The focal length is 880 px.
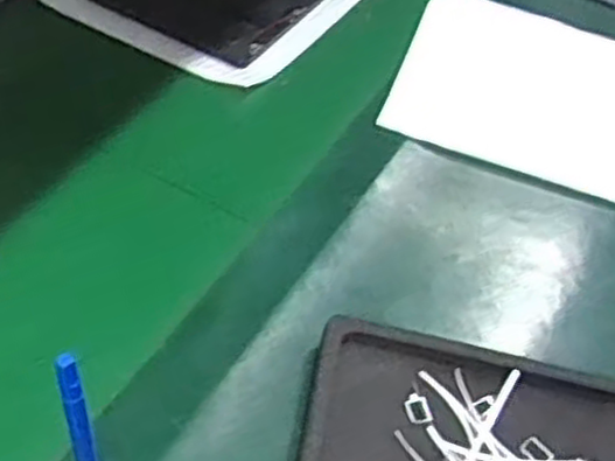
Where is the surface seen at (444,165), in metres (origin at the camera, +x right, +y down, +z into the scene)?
(0.090, -0.043, 0.610)

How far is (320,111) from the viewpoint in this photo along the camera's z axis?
0.646 m

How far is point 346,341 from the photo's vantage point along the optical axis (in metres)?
0.478

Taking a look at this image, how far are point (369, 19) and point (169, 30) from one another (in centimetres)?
15.7

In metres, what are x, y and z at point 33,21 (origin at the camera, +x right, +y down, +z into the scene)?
(-0.217, -0.165, 0.695)

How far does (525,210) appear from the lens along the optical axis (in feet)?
1.924

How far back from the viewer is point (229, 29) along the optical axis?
0.691m

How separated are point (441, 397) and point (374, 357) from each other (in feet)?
0.133

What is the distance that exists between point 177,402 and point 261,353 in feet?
0.178

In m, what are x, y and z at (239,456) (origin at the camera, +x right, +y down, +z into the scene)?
(-0.033, 0.111, 0.425)

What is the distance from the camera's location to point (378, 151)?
2.008 ft

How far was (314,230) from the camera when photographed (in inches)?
21.71

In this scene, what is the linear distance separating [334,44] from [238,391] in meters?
0.336

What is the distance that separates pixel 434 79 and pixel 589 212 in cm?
36.6

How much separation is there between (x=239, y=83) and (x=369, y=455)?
0.314 m

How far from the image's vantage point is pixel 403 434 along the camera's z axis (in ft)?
1.459

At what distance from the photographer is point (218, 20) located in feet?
2.303

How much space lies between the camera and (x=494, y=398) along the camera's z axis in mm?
467
